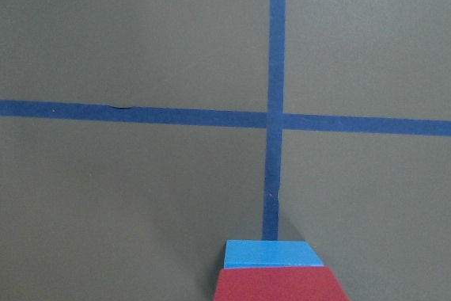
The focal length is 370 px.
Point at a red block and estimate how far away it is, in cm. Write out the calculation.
Pixel: (282, 298)
Edges: (214, 297), (346, 297)
Apparent span = 346 - 214 = 132 px
Real span: about 5.2 cm
Depth = focal length * real span / apparent span = 370 * 5.2 / 132 = 14.6 cm
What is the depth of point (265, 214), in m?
0.231
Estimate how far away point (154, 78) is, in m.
0.231
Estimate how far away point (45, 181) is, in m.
0.226
